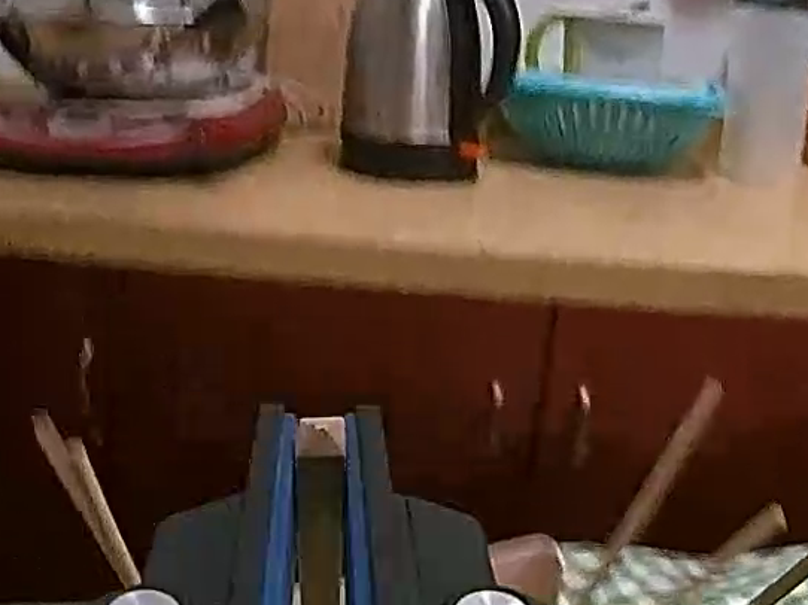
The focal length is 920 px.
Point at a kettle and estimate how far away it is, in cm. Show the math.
Position in the image: (424, 84)
Endpoints: (345, 59), (512, 75)
Apparent span = √((512 - 345)² + (75 - 59)²) = 168 px
Real span ≈ 17.4 cm
Distance = focal length · real span / apparent span = 920 · 17.4 / 168 = 95.3 cm
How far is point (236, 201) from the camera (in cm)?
83.8
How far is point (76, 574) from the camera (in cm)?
87.4
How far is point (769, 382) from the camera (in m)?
0.726
